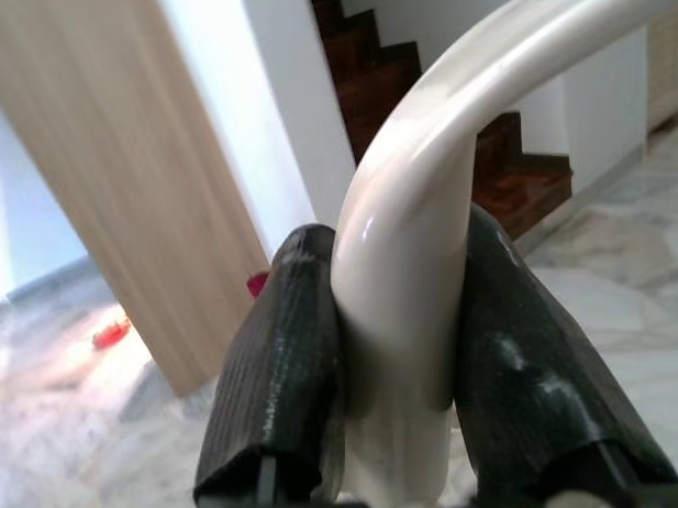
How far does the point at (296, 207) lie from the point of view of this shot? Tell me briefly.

Maybe 1004 mm.

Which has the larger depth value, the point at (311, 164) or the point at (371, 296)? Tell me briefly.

I'd go with the point at (311, 164).

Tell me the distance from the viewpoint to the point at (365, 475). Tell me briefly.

The camera is 82 mm from the point at (365, 475).

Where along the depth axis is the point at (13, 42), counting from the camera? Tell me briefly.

About 923 mm.

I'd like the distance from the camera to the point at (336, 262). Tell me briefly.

That's 67 mm.

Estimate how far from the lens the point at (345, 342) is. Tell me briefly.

Somewhere near 70 mm.

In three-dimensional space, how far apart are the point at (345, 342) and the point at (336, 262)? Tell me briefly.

Close to 13 mm.

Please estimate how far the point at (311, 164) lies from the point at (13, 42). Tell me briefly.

Close to 668 mm.

